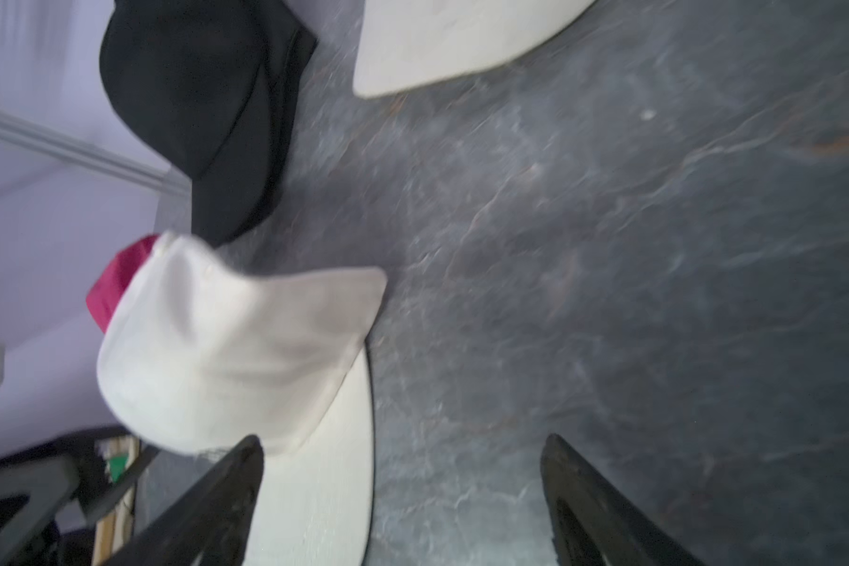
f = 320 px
1. Measuring the brim at 312,511's sideways offset from the gripper along the camera's left-to-right axis, is it negative or positive?
[A] positive [B] negative
B
2. Seen through the front of a slide of this image, which side holds the black cap at 203,65, right or left?
[A] left [B] right
A
